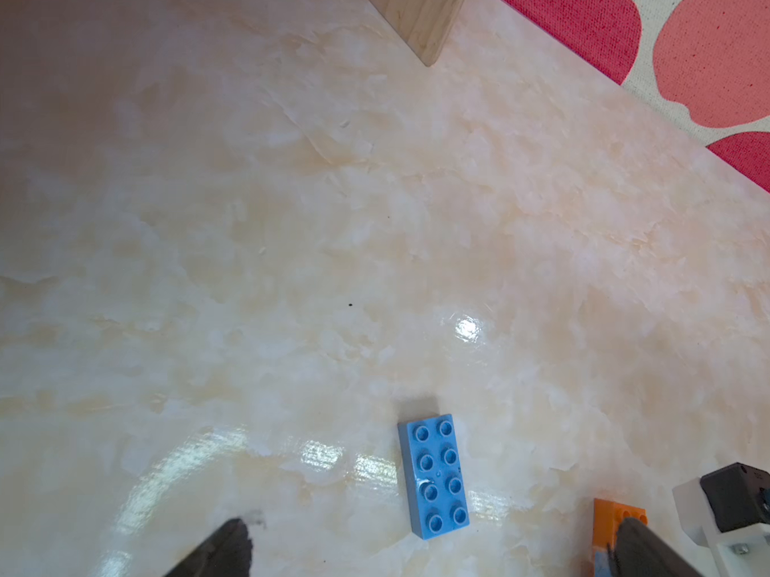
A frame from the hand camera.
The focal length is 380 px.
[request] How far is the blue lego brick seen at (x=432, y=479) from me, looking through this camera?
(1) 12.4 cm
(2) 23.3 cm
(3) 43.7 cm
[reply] (2) 23.3 cm
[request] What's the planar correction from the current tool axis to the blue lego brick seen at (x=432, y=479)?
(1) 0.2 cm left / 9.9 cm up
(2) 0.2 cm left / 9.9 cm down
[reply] (2) 0.2 cm left / 9.9 cm down
